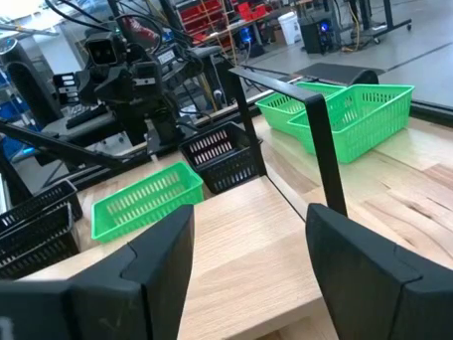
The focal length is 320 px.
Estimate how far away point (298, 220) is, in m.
0.313
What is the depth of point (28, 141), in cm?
78.8
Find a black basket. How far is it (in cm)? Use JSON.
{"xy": [229, 166], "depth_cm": 50.1}
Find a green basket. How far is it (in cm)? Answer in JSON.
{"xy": [170, 180], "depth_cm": 56.0}
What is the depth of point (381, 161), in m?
0.436
